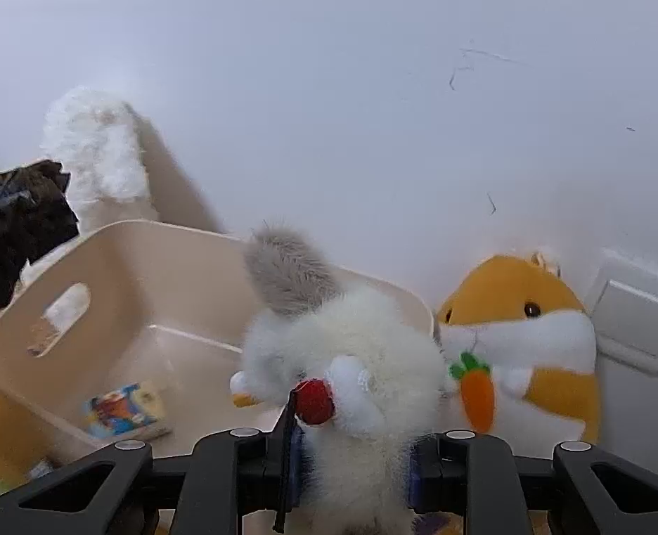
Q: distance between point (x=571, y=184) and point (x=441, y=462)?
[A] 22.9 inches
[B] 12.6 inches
B
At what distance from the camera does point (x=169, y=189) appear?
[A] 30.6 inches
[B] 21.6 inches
B
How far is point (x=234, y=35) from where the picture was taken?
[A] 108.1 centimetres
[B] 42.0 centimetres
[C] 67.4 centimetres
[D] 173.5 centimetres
B
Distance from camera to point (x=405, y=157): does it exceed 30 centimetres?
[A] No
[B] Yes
B
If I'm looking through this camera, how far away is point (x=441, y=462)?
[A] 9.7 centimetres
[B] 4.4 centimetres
A
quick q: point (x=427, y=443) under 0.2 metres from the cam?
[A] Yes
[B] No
A
